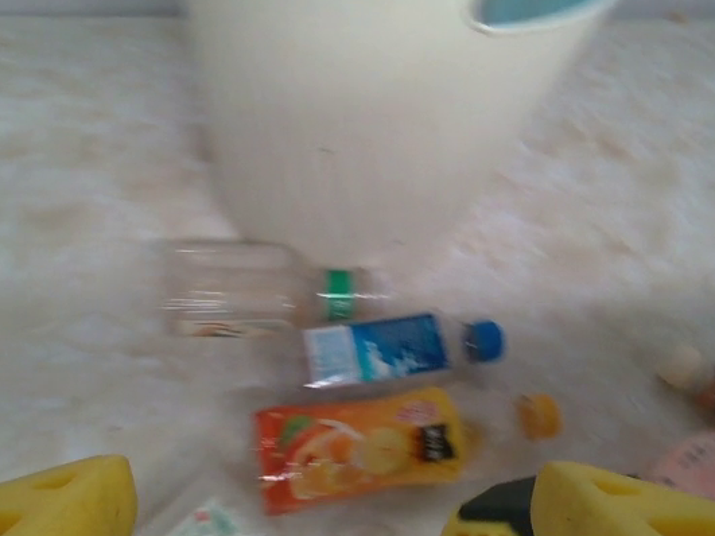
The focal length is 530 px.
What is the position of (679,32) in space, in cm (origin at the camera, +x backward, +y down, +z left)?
(-71.7, -30.4, -41.7)

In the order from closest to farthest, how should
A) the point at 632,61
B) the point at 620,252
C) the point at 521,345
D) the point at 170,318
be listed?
the point at 170,318, the point at 521,345, the point at 620,252, the point at 632,61

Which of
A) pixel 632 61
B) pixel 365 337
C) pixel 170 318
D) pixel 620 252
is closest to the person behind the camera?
pixel 365 337

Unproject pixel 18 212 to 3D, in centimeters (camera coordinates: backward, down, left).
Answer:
(-42.1, -4.6, 27.9)

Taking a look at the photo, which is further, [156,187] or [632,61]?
[632,61]

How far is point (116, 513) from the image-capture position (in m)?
0.084

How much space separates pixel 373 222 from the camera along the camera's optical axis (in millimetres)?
357

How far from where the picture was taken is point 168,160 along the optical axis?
1.553 feet

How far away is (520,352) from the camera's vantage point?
0.428m

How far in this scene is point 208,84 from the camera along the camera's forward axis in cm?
31.1

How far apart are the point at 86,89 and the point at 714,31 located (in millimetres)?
779

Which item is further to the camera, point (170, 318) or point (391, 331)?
point (170, 318)

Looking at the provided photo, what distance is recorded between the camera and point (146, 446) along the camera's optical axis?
0.343 meters

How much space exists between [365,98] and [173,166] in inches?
10.72

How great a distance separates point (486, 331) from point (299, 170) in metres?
0.178

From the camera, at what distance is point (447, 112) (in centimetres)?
27.2

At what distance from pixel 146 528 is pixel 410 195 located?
242 millimetres

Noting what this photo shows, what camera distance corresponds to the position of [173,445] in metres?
0.346

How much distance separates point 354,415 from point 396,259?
138mm

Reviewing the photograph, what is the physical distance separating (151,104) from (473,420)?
40.9cm

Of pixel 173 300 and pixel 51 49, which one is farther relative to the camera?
pixel 51 49

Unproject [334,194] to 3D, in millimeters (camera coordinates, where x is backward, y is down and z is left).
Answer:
(-328, -45, 14)

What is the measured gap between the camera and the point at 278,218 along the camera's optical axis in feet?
1.218
